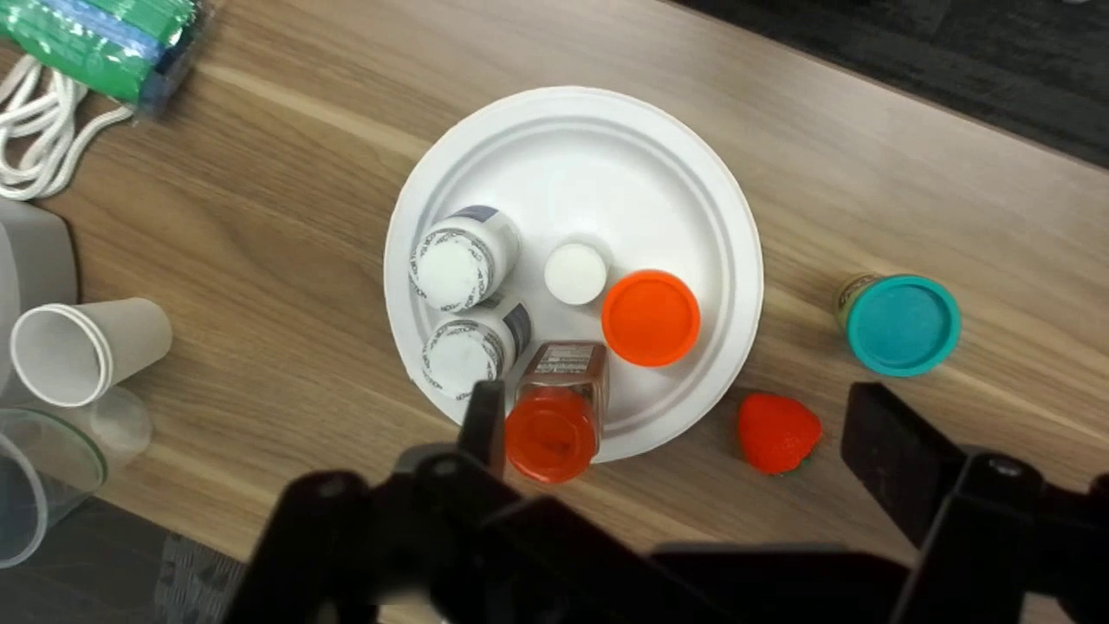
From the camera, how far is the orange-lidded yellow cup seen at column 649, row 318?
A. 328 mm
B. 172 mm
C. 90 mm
A.
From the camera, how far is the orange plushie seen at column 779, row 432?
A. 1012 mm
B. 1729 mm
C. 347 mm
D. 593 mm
C.
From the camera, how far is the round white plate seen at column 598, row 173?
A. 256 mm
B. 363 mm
B.
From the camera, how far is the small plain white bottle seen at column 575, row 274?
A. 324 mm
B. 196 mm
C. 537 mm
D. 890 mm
A.
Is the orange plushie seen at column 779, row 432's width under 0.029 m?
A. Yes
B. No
B.
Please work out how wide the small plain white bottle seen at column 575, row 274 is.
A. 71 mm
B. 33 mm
B.
